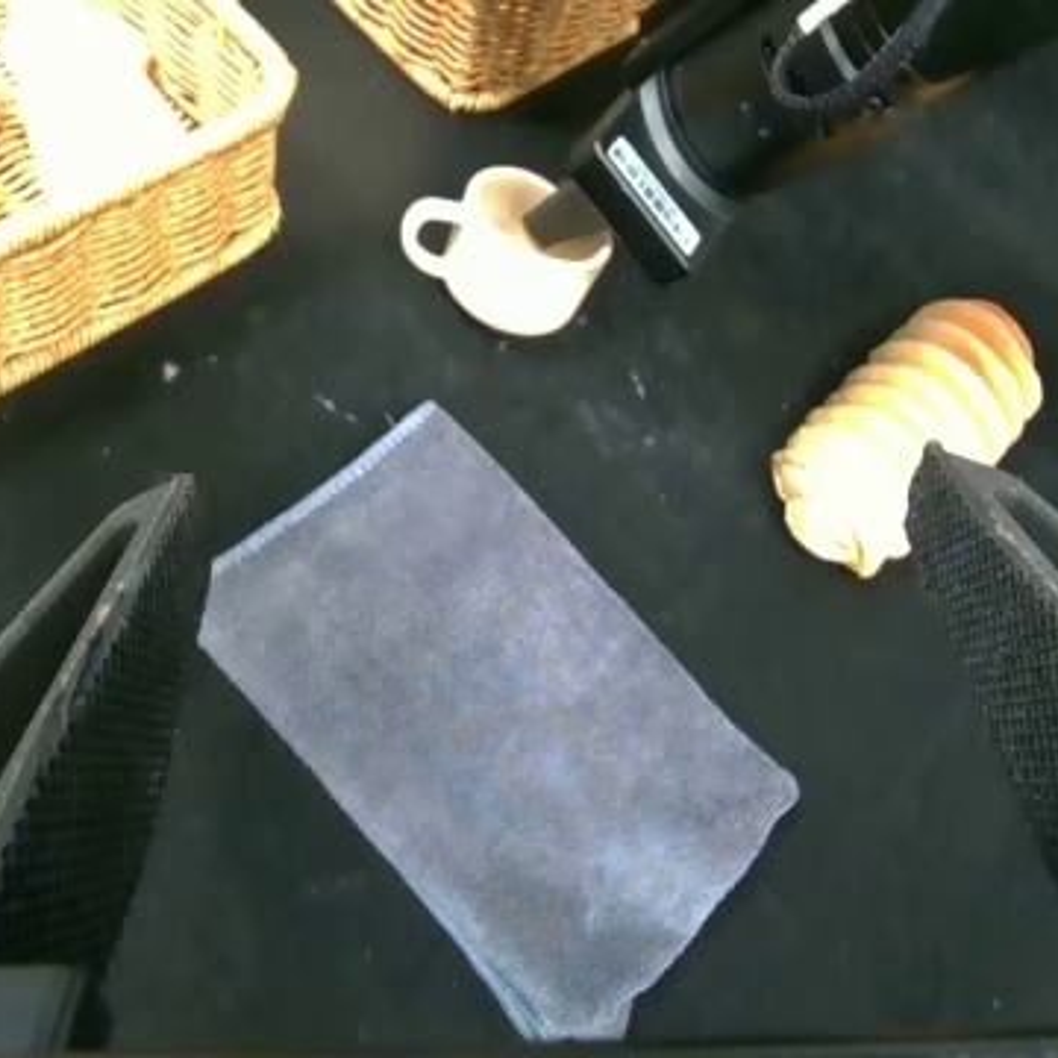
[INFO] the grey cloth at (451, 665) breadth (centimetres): 11.1
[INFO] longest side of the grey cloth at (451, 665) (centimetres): 17.8
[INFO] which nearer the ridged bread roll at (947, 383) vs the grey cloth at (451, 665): grey cloth
